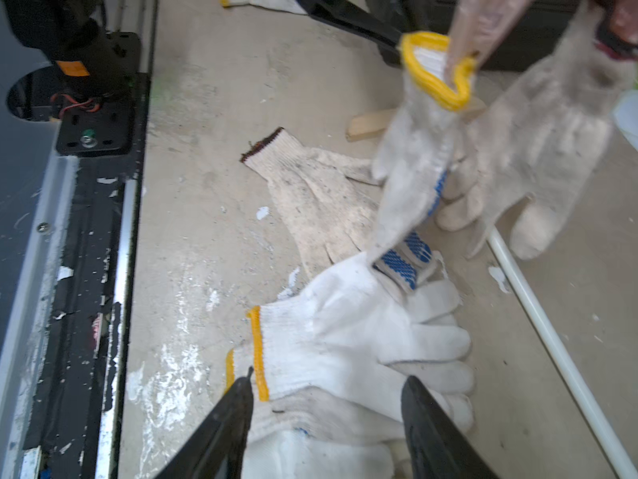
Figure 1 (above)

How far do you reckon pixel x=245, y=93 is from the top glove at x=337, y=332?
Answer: 0.321 m
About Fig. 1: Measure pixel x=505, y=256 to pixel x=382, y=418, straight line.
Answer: 0.224 m
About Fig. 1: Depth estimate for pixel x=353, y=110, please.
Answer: 0.381 m
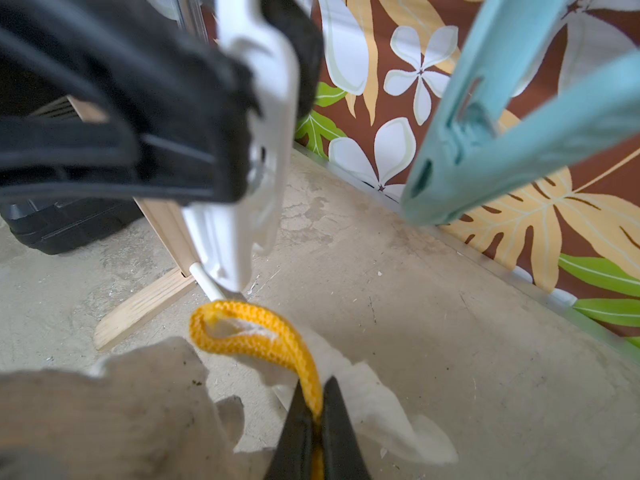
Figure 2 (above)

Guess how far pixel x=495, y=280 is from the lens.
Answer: 0.329 m
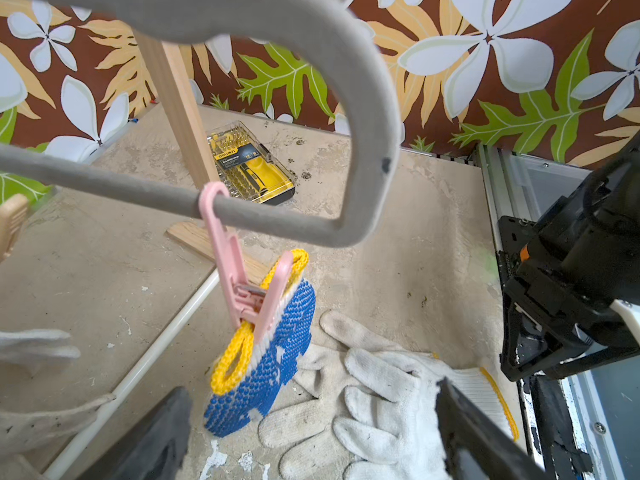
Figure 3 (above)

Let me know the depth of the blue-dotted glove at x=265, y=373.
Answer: 0.183 m
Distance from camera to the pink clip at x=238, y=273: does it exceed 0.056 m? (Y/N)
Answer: Y
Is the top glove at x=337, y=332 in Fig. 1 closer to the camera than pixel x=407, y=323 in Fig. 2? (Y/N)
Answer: Y
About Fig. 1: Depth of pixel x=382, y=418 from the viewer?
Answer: 0.209 m
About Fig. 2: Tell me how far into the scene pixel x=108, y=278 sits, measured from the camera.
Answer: 0.313 m
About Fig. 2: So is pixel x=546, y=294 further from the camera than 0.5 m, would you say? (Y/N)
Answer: N
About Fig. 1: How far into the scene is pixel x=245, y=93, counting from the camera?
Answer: 0.374 m
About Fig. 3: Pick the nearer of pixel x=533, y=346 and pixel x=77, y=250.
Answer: pixel x=533, y=346
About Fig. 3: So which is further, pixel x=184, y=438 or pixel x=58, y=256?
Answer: pixel x=58, y=256
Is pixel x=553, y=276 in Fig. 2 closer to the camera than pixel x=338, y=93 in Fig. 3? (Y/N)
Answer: N
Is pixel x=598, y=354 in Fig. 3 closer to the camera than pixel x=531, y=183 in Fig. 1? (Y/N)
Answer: N
